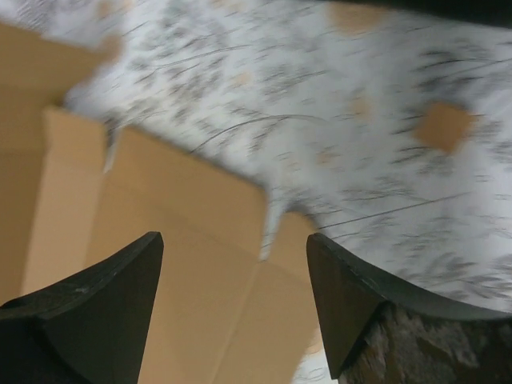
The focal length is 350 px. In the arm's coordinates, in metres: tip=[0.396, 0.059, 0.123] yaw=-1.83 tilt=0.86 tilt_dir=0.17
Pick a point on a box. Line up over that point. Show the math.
Box: at (17, 210)
Spot straight below the gripper: (307, 203)
Offset right in the picture ≈ -0.308 m
Offset up in the picture ≈ -0.021 m
Picture right, in the arm's axes = (cos(yaw), sin(yaw)) = (cos(-1.83), sin(-1.83)) = (-0.256, -0.967)
Picture up, in the arm's axes = (-sin(yaw), cos(yaw)) = (0.967, -0.256)
Move = offset right × picture right + offset up × picture up = -0.308 × (-0.256, -0.967) + (-0.021) × (0.967, -0.256) = (0.059, 0.303) m
Target = tip + move = (0.396, 0.059) + (0.059, 0.303) = (0.455, 0.362) m
Distance to move = √(0.059² + 0.303²) = 0.309 m
Lined up to begin with (within 0.02 m)? 0.309 ≥ 0.02, so no
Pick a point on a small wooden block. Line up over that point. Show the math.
Small wooden block: at (446, 126)
Spot straight below the gripper: (307, 203)
Offset right in the picture ≈ 0.086 m
Offset up in the picture ≈ 0.053 m
Picture right, in the arm's axes = (cos(yaw), sin(yaw)) = (cos(-1.83), sin(-1.83)) = (-0.256, -0.967)
Picture up, in the arm's axes = (-sin(yaw), cos(yaw)) = (0.967, -0.256)
Move = offset right × picture right + offset up × picture up = 0.086 × (-0.256, -0.967) + 0.053 × (0.967, -0.256) = (0.029, -0.097) m
Target = tip + move = (0.396, 0.059) + (0.029, -0.097) = (0.425, -0.038) m
Distance to move = √(0.029² + (-0.097)²) = 0.101 m
Lined up to begin with (within 0.02 m)? 0.101 ≥ 0.02, so no
